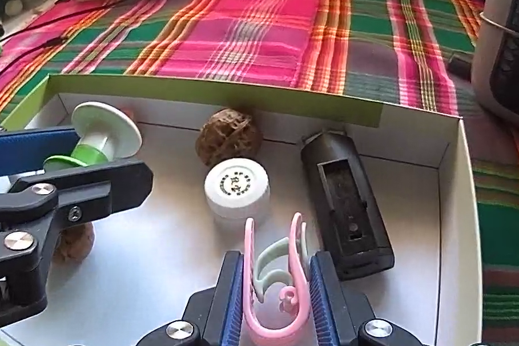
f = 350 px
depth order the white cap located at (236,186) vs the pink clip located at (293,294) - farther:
The white cap.
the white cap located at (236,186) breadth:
2.6 centimeters.
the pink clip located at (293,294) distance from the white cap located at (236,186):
5.3 centimeters.
